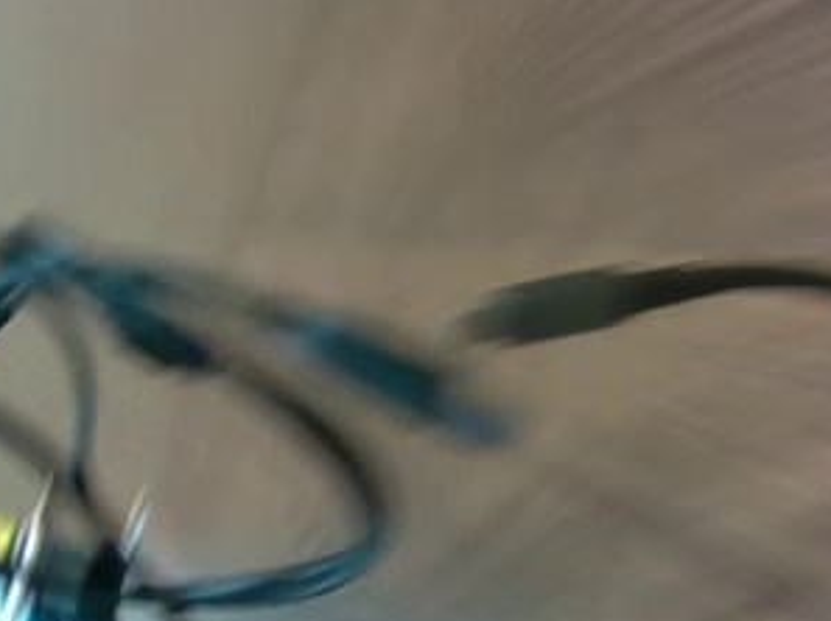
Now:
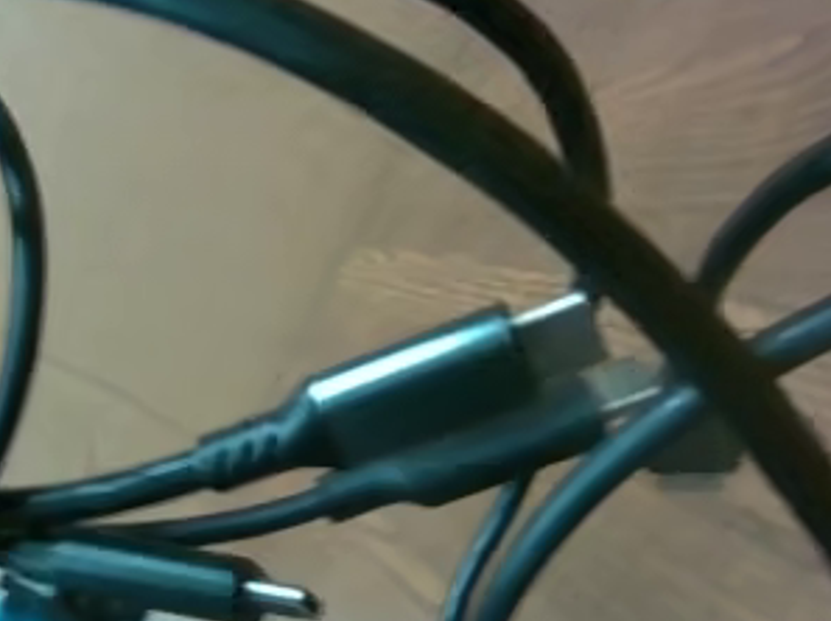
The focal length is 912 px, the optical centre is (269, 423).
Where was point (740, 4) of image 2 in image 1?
[430, 13]
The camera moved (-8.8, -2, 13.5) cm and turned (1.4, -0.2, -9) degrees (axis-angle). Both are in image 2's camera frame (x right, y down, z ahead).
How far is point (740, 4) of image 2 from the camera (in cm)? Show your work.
Same point in image 1: (430, 13)
Lens distortion: small
With the camera's turn undone = (430, 13) rotated by (-1.4, 0.2, 9) degrees = (491, 69)
Parallax in x = 491 − 740 = -249 px
Pixels from centre = 491 − 269 = 222 px
Depth = (focal length × move right − pixels from centre × move ahead) ÷ parallax = (912 × (-8.8) − 222 × 13.5) ÷ (-249) = (-8025.6 − 2997) ÷ (-249) = -11022.6 ÷ (-249) = 44.3 cm
